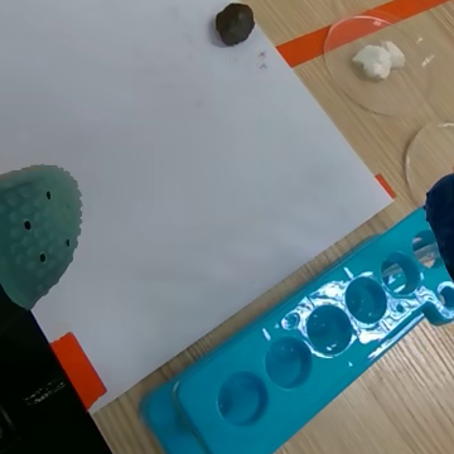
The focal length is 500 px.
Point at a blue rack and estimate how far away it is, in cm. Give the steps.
Location: (319, 346)
Edge pixels: (276, 307), (338, 394)
Apparent size = √((338 - 276)² + (394 - 307)²) = 107 px
Actual size ≈ 4.3 cm
Depth = focal length × actual size / apparent size = 500 × 4.3 / 107 = 20.1 cm
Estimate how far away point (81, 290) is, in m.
0.249
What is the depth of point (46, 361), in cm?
23.2
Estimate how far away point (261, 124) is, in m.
0.324
